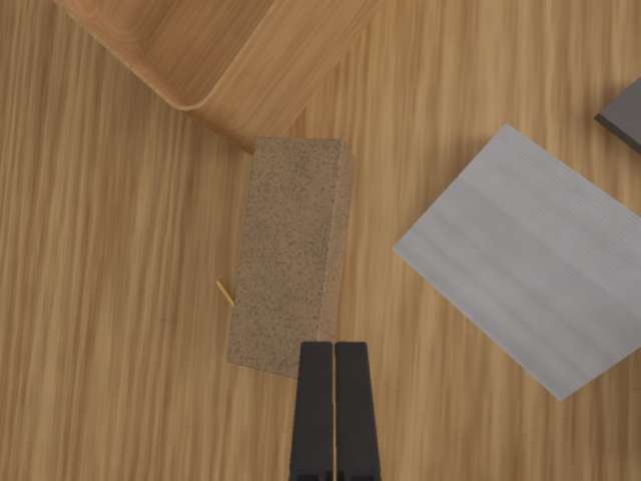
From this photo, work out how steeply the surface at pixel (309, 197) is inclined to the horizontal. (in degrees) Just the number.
0
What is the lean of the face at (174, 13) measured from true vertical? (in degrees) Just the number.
89
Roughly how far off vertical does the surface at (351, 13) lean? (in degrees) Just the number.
0
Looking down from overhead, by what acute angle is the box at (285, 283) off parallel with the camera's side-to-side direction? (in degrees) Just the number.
82
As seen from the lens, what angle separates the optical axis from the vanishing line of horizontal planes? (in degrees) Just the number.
73
